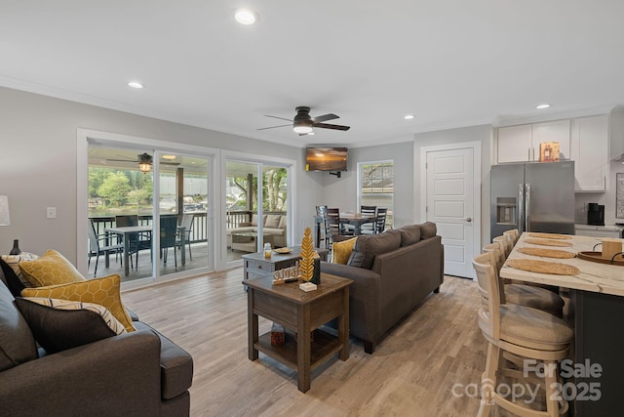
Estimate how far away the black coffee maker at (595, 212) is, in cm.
407.0
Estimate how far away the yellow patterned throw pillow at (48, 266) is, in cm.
171.7
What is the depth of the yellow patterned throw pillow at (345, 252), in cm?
289.8
